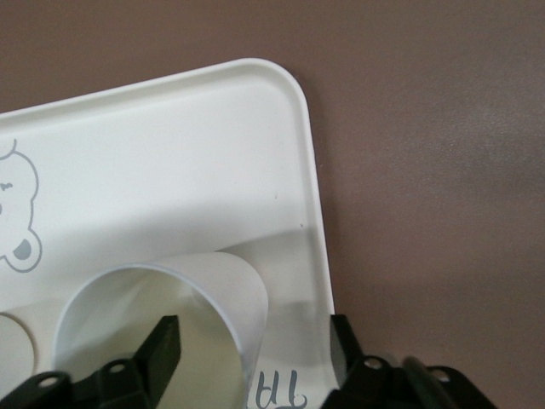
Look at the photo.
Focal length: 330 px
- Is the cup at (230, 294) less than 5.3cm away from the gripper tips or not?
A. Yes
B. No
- A.
